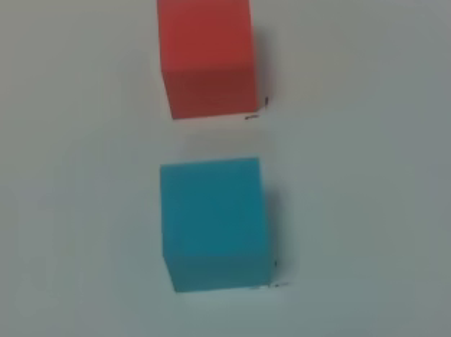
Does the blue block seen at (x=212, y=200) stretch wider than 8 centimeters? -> No.
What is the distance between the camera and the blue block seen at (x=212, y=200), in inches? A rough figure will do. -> 13 inches.
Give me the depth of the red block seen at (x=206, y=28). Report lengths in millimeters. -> 372 millimeters.
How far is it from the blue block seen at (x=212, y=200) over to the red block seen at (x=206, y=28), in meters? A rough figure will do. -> 0.08 meters.
